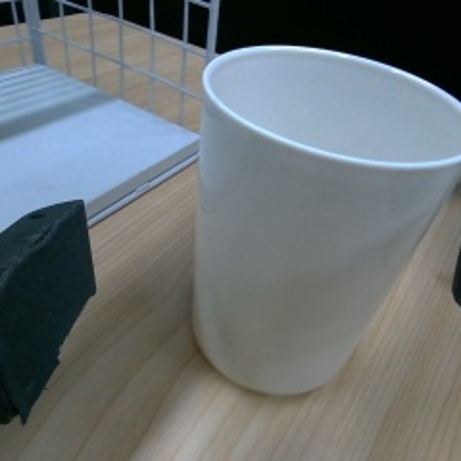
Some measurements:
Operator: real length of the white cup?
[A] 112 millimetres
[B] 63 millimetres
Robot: A
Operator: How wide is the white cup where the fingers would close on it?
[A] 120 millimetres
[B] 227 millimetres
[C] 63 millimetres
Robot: C
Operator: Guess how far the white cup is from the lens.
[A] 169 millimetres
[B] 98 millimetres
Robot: B
